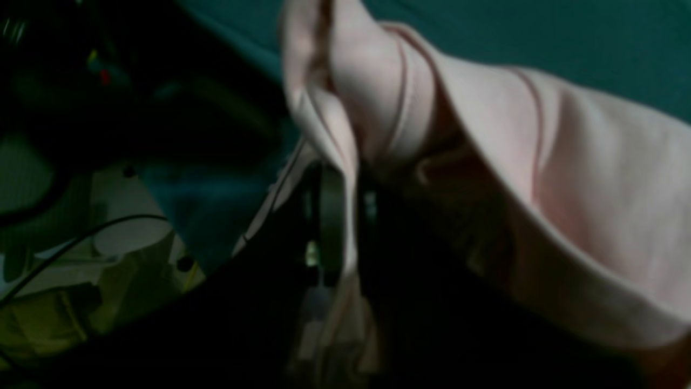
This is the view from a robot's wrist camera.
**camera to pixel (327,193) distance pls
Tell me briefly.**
Roughly 90 mm.

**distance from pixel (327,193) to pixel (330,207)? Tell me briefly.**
About 5 mm apart.

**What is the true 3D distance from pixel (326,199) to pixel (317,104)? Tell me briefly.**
~31 mm

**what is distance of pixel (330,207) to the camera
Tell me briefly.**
90 mm from the camera.

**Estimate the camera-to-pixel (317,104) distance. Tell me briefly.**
Roughly 96 mm from the viewpoint.

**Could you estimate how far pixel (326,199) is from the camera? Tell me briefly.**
Roughly 90 mm from the viewpoint.

